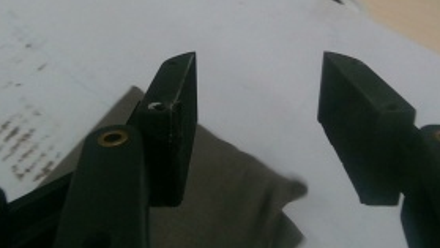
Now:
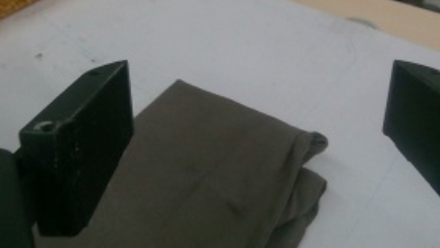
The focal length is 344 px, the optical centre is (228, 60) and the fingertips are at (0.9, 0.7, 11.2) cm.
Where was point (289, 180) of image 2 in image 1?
[263, 235]
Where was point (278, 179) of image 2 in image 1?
[250, 236]
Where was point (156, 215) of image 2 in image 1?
out of view
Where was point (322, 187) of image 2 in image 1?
[298, 240]
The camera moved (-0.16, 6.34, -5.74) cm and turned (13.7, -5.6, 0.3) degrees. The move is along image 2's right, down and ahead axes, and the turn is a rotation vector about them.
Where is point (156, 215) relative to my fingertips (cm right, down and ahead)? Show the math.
Match in image 1: out of view, so can't triangulate
Estimated depth: about 23.7 cm
Right of the camera = (x - centre x) * depth / focal length = (156 - 228) * 23.7 / 344 = -5.0 cm
Down from the camera = (y - centre y) * depth / focal length = (215 - 60) * 23.7 / 344 = 10.7 cm
Offset = (right, down, depth) - fingertips = (-5.0, 10.7, 23.7) - (0.9, 0.7, 11.2) = (-5.9, 10.0, 12.5) cm
If I closed now, would that point be between the fingertips? no
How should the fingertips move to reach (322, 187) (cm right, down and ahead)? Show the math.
Match in image 1: (298, 240)
Lens distortion: small
Without the rotation = (298, 240) rotated by (-13.7, 5.6, -0.3) degrees = (352, 370)
Parallax in y = 370 - 187 = 183 px
Pixels from centre = 370 - 60 = 310 px
Depth = (focal length * move down - pixels from centre * move ahead) / parallax = (344 * 6.34 - 310 * (-5.74)) / 183 = (2180.96 - (-1779.4)) / 183 = 3960.36 / 183 = 21.6 cm
Right of the camera = (x - centre x) * depth / focal length = (322 - 228) * 21.6 / 344 = 5.9 cm
Down from the camera = (y - centre y) * depth / focal length = (187 - 60) * 21.6 / 344 = 8.0 cm
Offset = (right, down, depth) - fingertips = (5.9, 8.0, 21.6) - (0.9, 0.7, 11.2) = (5.0, 7.3, 10.4) cm
If I closed now, would that point be between the fingertips? no
